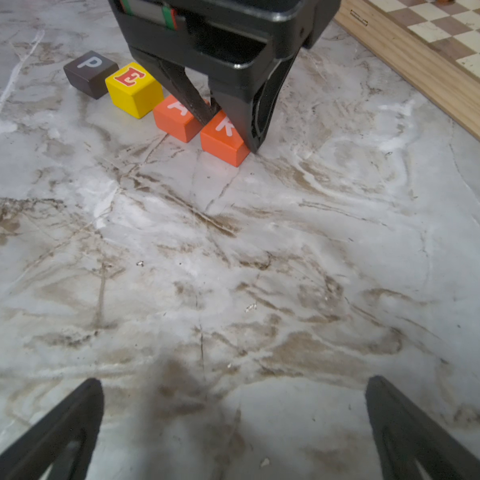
the orange block @ 221,139 side relative to gripper (left/right) ... left
required TCP move to reach the yellow block @ 135,91 ... left: 7.3 cm, up: 9.0 cm, forward: 15.3 cm
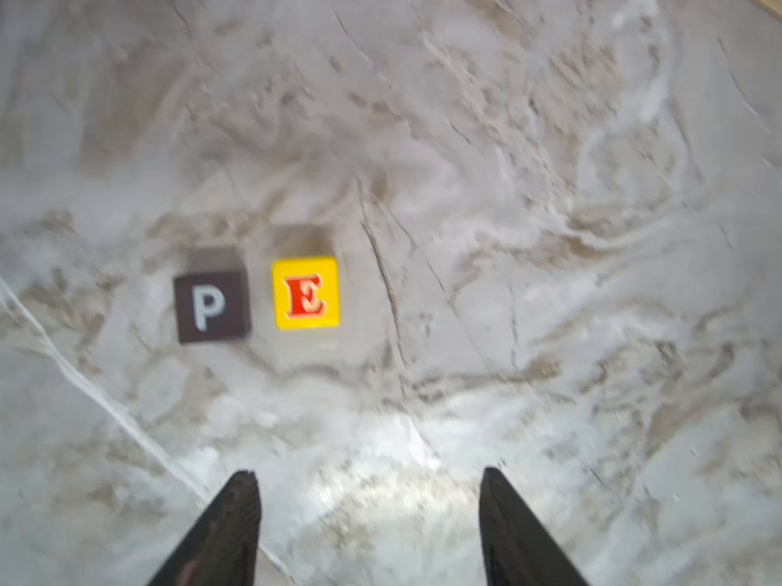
the block @ 307,303 side relative to gripper (left/right) ... left
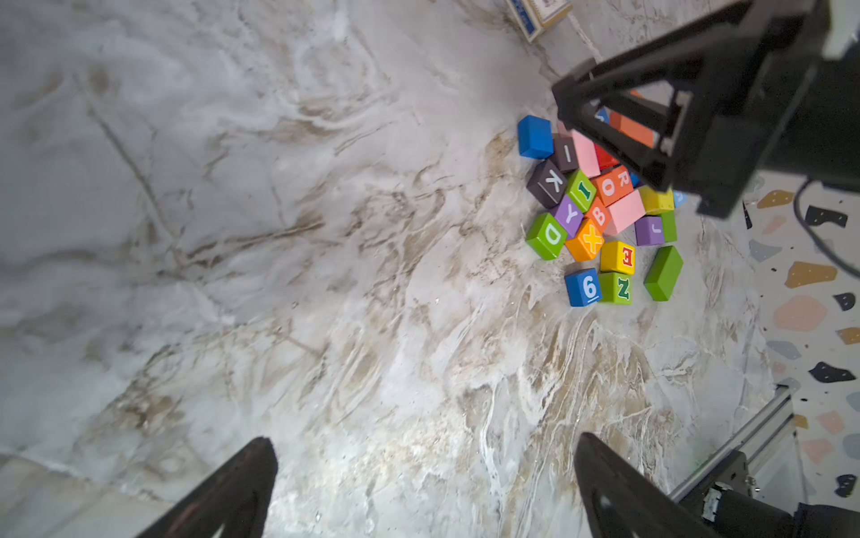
the orange oblong block @ 583,245 side relative to gripper (left/right) ... right
